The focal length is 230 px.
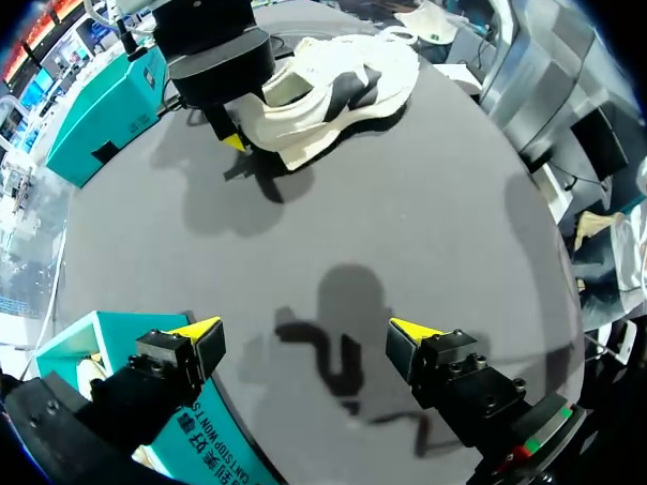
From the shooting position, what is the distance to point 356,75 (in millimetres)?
210

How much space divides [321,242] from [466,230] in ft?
0.634

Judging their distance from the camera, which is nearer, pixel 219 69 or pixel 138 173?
pixel 219 69

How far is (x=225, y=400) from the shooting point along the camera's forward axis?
20.7 centimetres

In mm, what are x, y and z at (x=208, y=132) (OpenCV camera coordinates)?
(-190, -184, 310)

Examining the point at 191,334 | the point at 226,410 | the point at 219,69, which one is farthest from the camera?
the point at 226,410

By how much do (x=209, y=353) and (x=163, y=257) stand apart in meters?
0.244

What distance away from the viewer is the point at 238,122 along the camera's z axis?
0.710 ft

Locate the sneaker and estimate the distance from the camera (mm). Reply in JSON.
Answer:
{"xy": [334, 87], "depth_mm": 207}

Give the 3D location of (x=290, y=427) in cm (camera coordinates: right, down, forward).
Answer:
(-3.6, 21.8, 19.9)

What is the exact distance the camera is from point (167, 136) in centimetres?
31.5

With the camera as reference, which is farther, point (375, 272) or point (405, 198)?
point (405, 198)

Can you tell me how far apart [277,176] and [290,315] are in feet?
0.569

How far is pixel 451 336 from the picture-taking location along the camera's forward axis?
2.98 inches

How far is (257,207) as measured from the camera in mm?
271

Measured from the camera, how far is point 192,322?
233 mm

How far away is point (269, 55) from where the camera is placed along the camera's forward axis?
13.3cm

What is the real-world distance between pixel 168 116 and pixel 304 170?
1.123 feet
